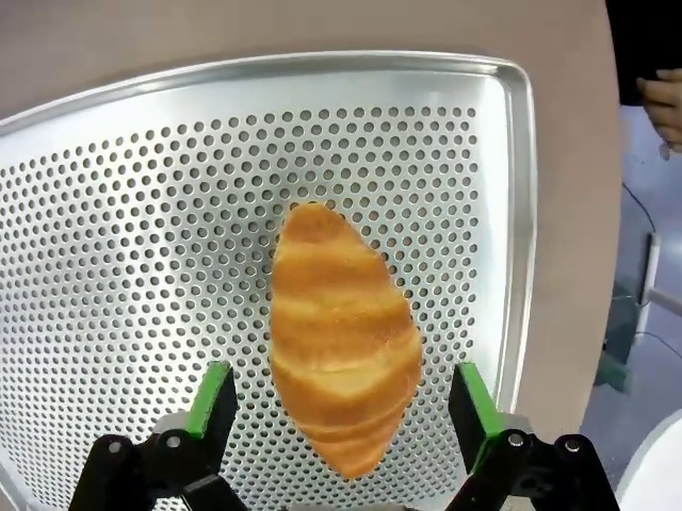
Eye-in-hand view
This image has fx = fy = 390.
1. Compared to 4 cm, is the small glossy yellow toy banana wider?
not in view
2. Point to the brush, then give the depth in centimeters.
brush not visible
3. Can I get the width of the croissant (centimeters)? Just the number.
6.5
